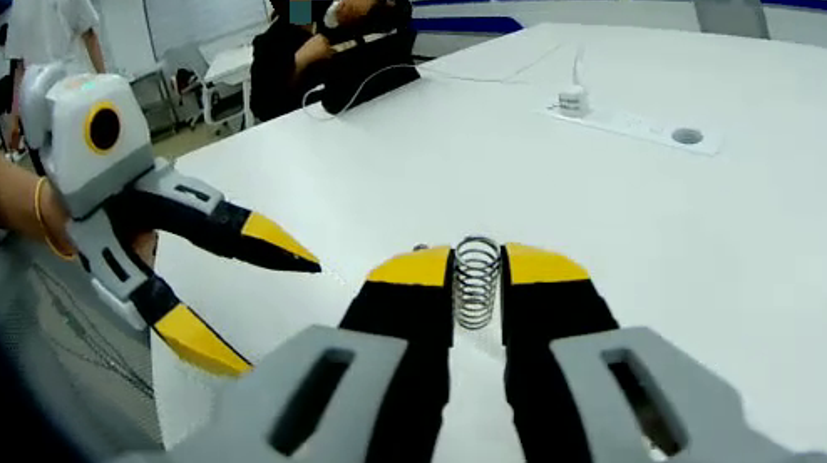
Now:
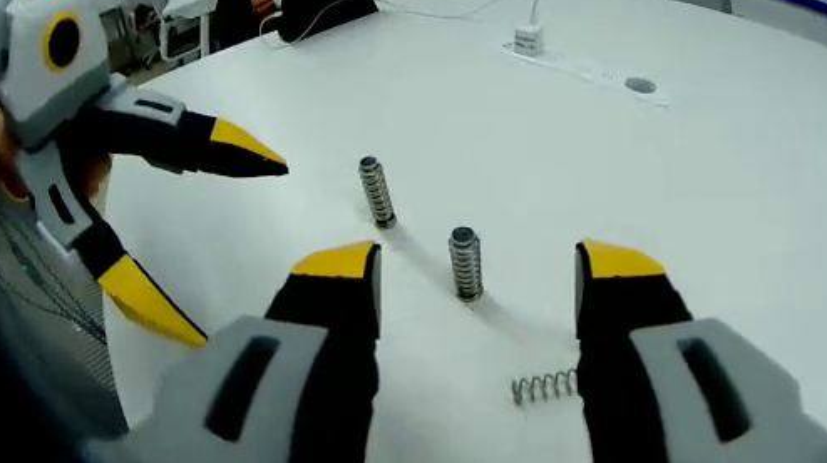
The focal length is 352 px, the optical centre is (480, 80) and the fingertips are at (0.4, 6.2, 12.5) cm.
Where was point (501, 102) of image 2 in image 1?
[551, 171]
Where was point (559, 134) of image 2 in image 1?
[612, 200]
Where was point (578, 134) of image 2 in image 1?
[630, 198]
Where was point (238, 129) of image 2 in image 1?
[271, 223]
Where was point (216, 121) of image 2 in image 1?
[250, 214]
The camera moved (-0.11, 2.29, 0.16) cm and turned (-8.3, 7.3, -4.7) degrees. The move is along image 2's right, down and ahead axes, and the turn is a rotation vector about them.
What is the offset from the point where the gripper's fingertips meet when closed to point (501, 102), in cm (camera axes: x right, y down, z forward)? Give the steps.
In image 1: (551, 171)
Lens distortion: too large to triangulate
Estimated depth ≈ 38.9 cm
Right of the camera = (x - centre x) * depth / focal length = (501 - 480) * 38.9 / 352 = 2.3 cm
Down from the camera = (y - centre y) * depth / focal length = (102 - 80) * 38.9 / 352 = 2.4 cm
Offset = (right, down, depth) - fingertips = (2.3, 2.4, 38.9) - (0.4, 6.2, 12.5) = (1.9, -3.8, 26.4) cm
Would closing now pinch that exact spot? no
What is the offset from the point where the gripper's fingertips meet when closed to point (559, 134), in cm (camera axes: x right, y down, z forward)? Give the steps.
In image 1: (612, 200)
Lens distortion: too large to triangulate
Estimated depth ≈ 32.9 cm
Right of the camera ≈ 7.7 cm
Down from the camera ≈ 5.2 cm
Offset = (right, down, depth) - fingertips = (7.7, 5.2, 32.9) - (0.4, 6.2, 12.5) = (7.3, -1.0, 20.4) cm
Would closing now pinch that exact spot? no
